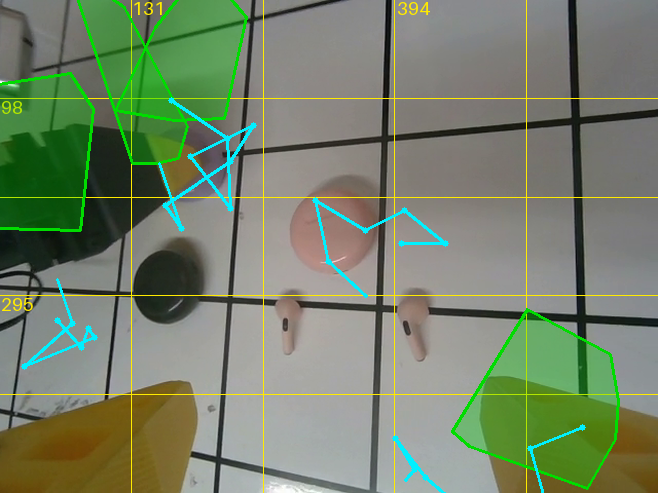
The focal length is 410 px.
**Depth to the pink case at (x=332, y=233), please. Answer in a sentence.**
I'd say 8.9 inches.

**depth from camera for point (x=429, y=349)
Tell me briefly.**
Approximately 8.5 inches.

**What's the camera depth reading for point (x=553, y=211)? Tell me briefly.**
Somewhere near 8.1 inches.

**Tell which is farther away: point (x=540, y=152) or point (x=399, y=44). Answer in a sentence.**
Point (x=399, y=44), it's more distant.

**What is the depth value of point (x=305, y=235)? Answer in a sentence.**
It's 9.1 inches away.

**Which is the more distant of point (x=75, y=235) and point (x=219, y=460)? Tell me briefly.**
Farther: point (x=219, y=460)

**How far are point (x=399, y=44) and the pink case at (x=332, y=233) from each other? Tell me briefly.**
About 4.9 inches apart.

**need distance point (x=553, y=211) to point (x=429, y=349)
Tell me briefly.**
3.8 inches or so.

